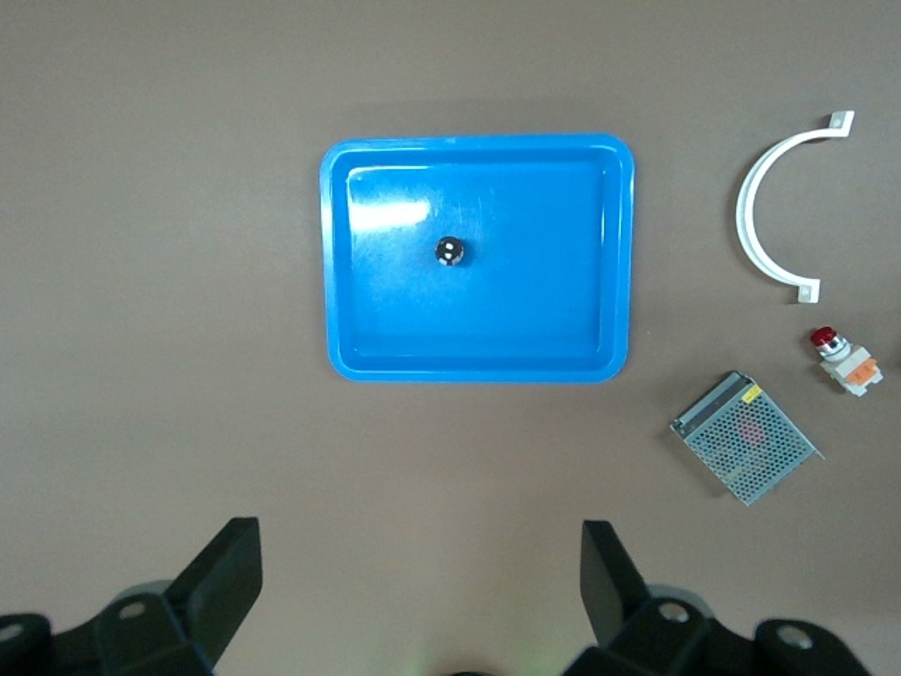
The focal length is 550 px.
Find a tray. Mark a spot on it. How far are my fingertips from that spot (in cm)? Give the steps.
Where the fingertips would meet: pixel (420, 550), depth ≈ 16.4 cm
Tray: pixel (339, 254), depth ≈ 61.5 cm
Ahead = object depth - fingertip depth = 61.5 - 16.4 = 45.1 cm
Right of the fingertips ≈ -11.9 cm
Down from the fingertips ≈ -16.3 cm
Distance = √(ahead² + right² + down²) = √(45.1² + (-11.9)² + (-16.3)²) = 49.4 cm
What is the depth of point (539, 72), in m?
0.583
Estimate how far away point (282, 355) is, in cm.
65.7
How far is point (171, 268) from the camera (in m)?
0.645
